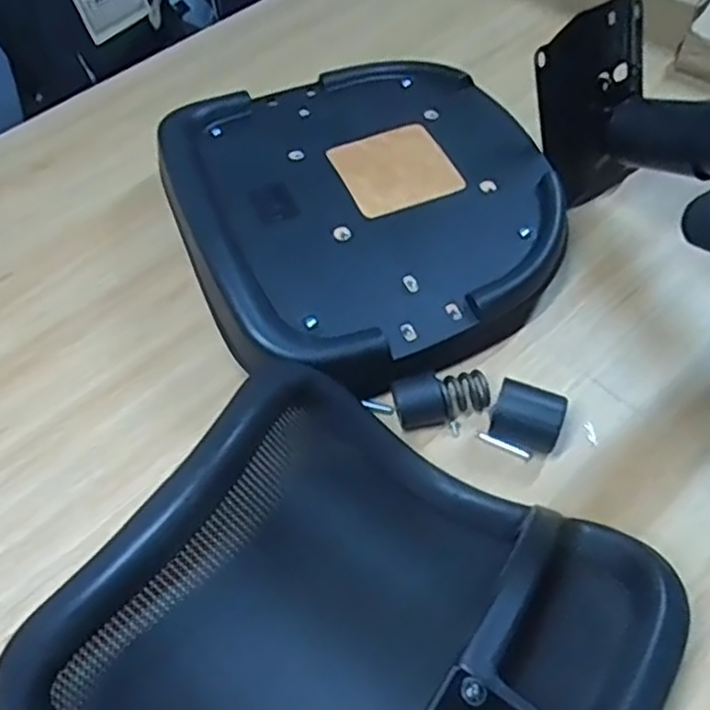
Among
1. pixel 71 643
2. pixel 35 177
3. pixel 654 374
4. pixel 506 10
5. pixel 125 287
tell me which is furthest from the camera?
pixel 506 10

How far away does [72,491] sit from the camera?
27.04 inches

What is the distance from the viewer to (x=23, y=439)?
0.72 m

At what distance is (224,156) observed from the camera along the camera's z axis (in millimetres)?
833

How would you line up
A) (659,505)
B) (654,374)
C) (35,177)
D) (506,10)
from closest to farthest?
(659,505) < (654,374) < (35,177) < (506,10)

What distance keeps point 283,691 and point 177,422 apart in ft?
0.93

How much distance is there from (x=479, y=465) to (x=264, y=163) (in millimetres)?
427

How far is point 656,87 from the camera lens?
1079 mm

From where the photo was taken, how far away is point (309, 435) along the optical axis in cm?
69.0

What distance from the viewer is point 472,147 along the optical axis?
33.04 inches

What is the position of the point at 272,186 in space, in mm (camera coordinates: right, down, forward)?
(-94, -191, 810)

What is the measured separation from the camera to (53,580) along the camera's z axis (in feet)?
2.11

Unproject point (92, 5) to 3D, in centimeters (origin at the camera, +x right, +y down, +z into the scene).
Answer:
(-43.1, -57.5, 117.1)

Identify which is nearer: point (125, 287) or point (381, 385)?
point (381, 385)

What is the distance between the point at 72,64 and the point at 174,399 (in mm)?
726

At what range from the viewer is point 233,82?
3.776 feet

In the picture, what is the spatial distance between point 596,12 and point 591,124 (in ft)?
0.38

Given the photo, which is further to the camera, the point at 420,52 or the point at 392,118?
the point at 420,52

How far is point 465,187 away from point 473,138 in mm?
83

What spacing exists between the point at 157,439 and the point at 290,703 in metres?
0.29

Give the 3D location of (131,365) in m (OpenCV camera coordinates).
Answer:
(-0.242, 0.011, 0.770)

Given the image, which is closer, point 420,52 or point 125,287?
point 125,287

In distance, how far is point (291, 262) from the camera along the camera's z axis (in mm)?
744
